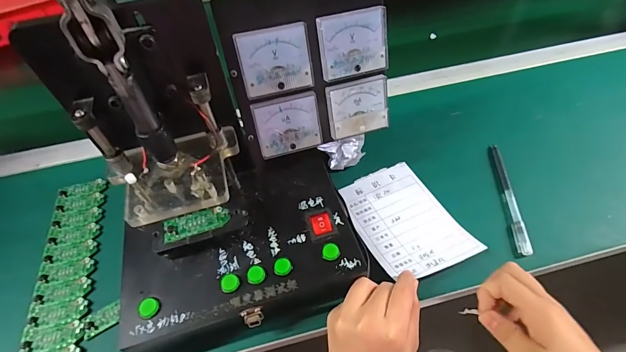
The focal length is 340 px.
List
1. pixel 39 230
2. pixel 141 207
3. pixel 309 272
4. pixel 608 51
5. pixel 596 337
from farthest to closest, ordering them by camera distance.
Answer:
1. pixel 596 337
2. pixel 608 51
3. pixel 39 230
4. pixel 309 272
5. pixel 141 207

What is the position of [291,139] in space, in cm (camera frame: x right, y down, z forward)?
(-2.3, -3.8, 34.8)

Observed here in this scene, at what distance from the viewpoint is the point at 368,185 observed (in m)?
0.42

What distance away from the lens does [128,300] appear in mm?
294

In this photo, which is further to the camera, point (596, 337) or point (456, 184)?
point (596, 337)

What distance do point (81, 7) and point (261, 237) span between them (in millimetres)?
223

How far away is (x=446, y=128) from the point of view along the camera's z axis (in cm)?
47.5

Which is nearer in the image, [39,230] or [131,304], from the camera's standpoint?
[131,304]

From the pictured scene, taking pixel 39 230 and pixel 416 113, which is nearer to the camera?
pixel 39 230

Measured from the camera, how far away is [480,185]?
0.41m

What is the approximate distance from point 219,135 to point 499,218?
319mm

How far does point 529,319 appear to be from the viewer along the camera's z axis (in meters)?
0.26

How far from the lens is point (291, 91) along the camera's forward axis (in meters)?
0.33

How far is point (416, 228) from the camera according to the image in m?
0.38

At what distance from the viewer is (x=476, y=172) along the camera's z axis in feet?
1.39

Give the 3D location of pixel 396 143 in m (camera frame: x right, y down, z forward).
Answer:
(0.115, -0.045, 0.463)

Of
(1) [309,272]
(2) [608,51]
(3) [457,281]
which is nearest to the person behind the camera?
(1) [309,272]

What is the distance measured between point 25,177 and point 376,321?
484 millimetres

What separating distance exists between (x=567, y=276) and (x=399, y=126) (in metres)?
1.20

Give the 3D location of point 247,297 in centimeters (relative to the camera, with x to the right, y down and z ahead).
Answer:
(-5.7, 10.6, 29.3)

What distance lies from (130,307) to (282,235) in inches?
5.69

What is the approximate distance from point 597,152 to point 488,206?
6.88 inches

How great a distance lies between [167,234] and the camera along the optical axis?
31.1 cm
